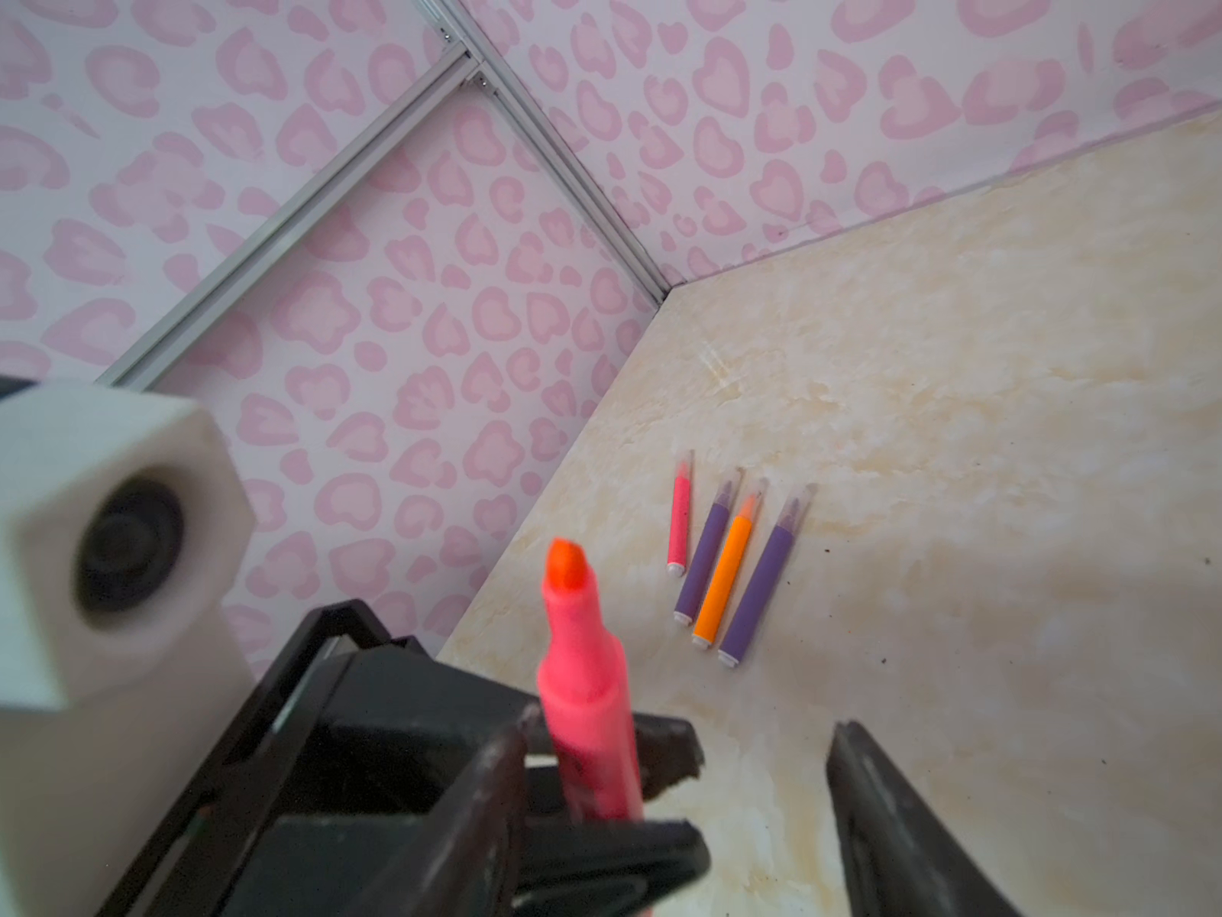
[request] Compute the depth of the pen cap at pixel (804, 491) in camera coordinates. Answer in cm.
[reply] 39.0
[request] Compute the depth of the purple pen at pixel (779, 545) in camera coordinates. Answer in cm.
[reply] 37.1
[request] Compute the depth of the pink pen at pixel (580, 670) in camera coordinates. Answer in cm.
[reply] 7.8
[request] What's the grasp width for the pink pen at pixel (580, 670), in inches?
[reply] 0.6
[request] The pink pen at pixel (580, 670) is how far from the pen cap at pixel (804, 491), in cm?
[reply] 33.1
